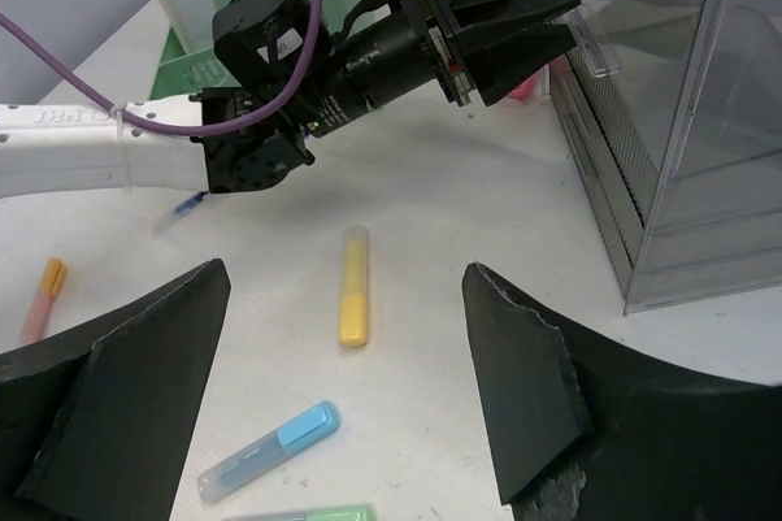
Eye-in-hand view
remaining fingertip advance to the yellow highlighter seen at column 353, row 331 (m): 0.108
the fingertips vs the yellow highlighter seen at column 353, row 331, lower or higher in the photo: higher
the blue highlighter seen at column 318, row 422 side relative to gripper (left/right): left
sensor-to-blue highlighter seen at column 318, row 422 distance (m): 0.382
